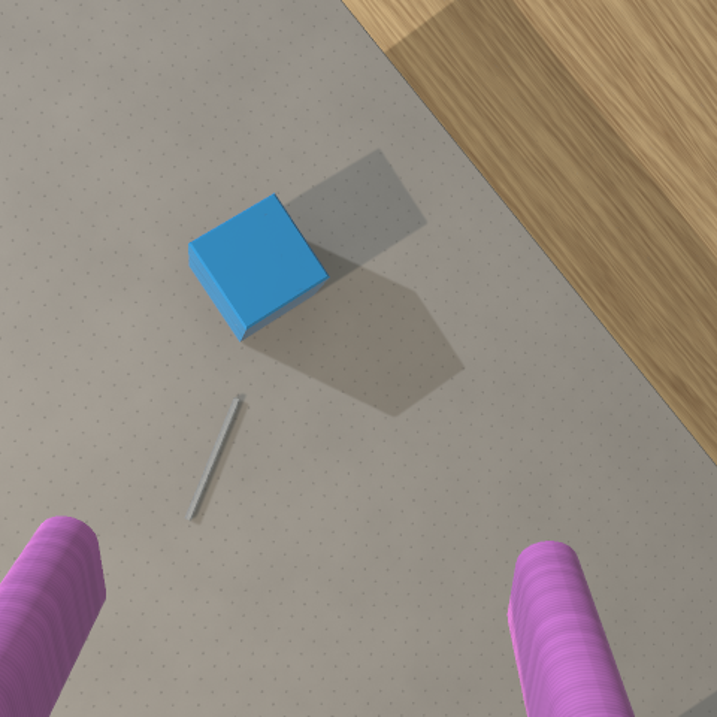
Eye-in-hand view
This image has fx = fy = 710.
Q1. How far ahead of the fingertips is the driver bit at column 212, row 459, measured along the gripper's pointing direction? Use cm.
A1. 24.9cm

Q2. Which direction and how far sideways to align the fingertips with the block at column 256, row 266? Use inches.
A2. left: 2.1in

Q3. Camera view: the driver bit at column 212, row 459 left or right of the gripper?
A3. left

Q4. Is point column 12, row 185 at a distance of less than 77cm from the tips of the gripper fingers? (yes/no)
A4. yes

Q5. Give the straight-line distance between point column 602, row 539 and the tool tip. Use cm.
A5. 39.2cm

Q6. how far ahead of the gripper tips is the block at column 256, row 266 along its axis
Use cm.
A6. 26.5cm

